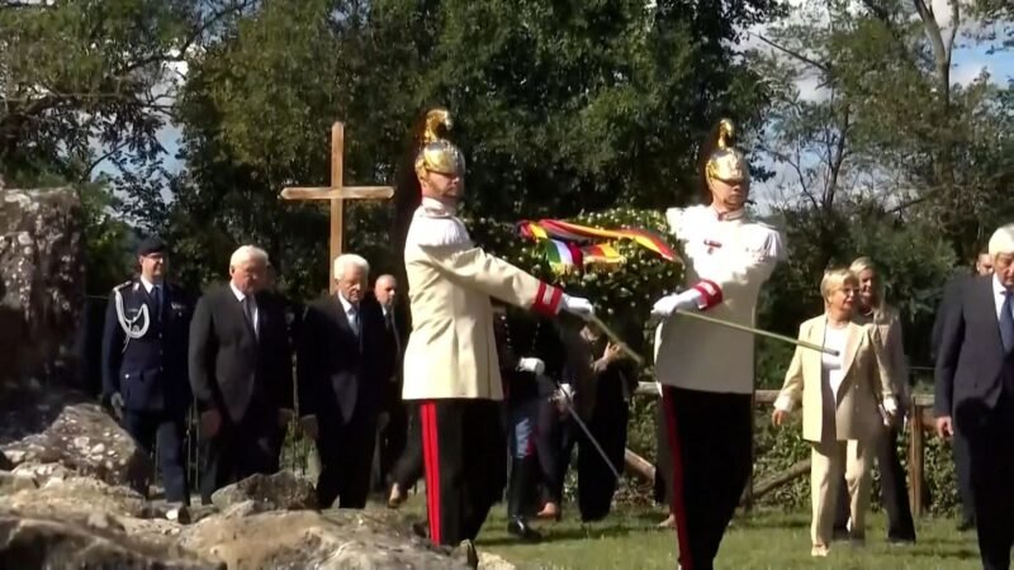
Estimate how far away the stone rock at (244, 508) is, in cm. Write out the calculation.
Opposite edges: (221, 514), (271, 502)
Physical size: about 20.1 cm
Apparent size = sqrt((271 - 221)^2 + (514 - 502)^2) = 51 px
Focal length: about 1860 px
Depth = focal length * physical size / apparent size = 1860 * 20.1 / 51 = 733.1 cm
